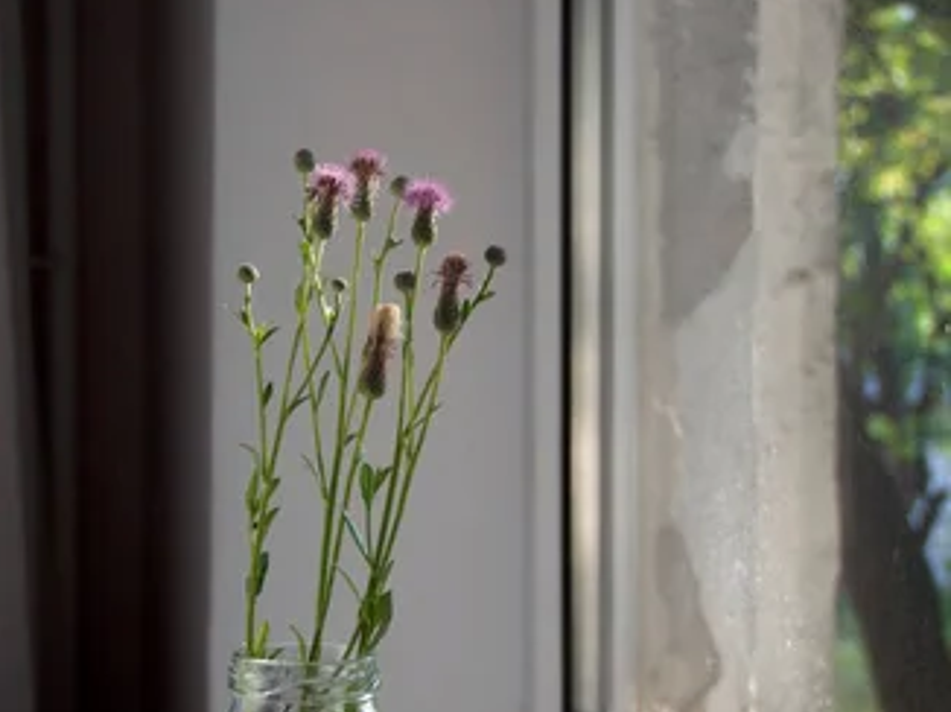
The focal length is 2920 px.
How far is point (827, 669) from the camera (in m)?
1.168
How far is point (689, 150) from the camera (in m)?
1.310
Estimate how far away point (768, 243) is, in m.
1.219
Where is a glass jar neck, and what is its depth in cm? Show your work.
Pixel: (304, 678)
Edge pixels: (231, 678), (377, 678)
Apparent size = 377 - 231 = 146 px
Real size ≈ 4.8 cm
Distance from the camera = focal length × real size / apparent size = 2920 × 4.8 / 146 = 96.0 cm
